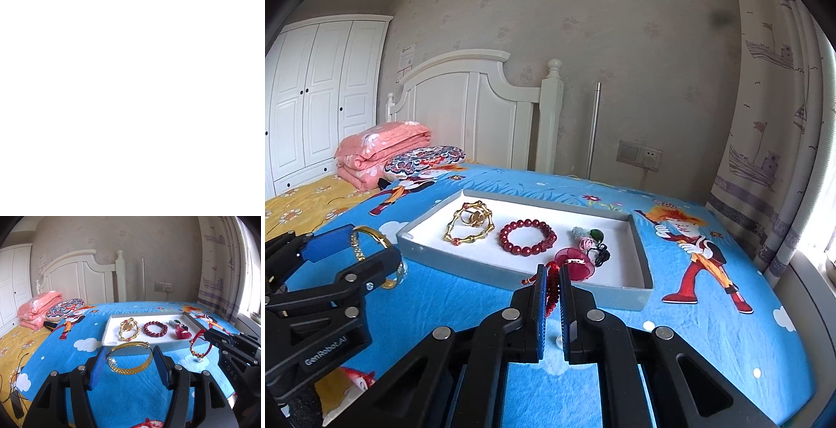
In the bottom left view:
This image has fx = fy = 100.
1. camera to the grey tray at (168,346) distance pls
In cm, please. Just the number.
22
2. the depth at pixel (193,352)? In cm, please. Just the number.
16
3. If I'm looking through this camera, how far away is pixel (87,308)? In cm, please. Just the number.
52
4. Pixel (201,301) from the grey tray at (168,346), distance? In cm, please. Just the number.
63
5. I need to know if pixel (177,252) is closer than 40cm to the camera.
No.
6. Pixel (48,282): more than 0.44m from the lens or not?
Yes.
